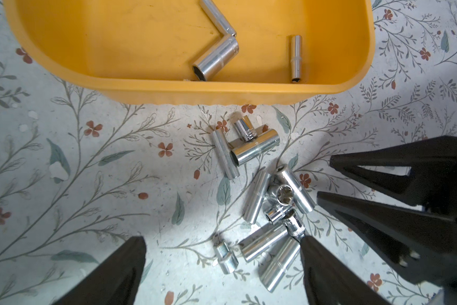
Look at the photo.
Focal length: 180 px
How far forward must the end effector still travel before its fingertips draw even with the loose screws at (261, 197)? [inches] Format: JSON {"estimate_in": 2.7}
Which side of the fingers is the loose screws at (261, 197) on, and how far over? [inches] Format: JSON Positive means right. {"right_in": 1.3}
